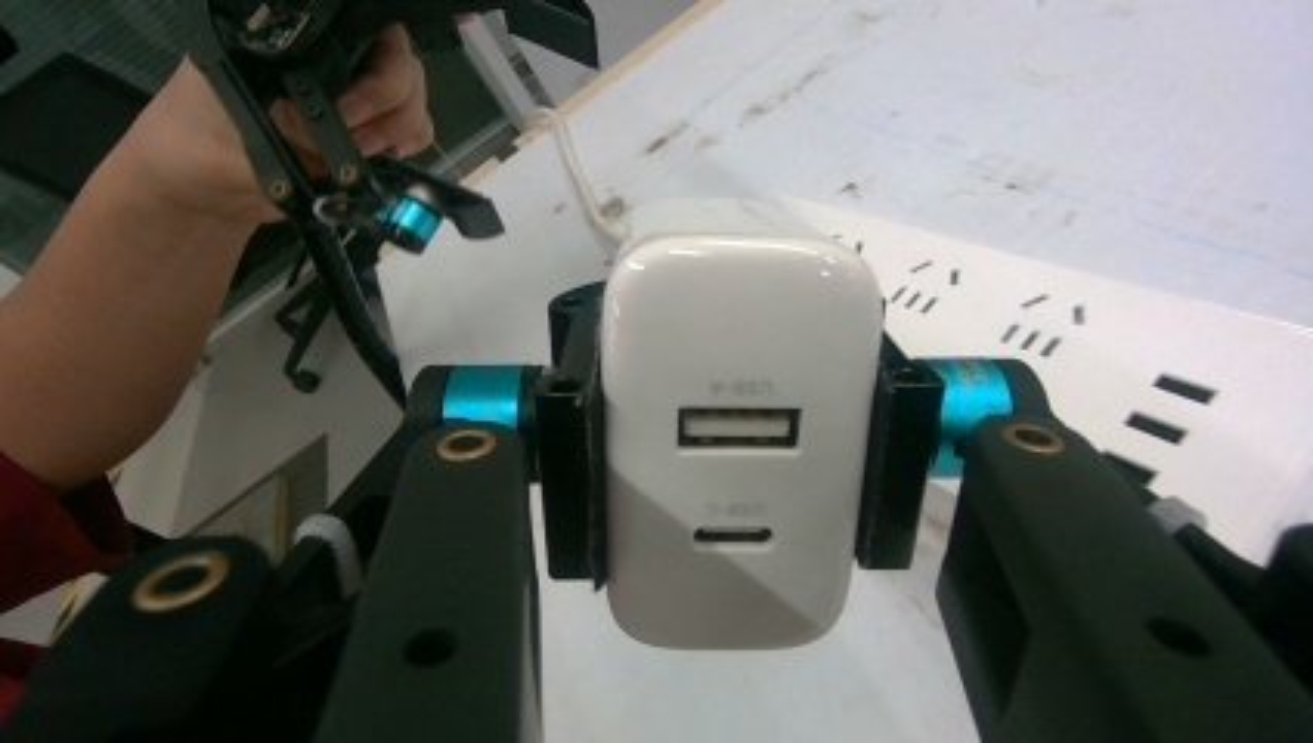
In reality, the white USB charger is 1.3 in wide.
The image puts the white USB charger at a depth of 3.5 in.
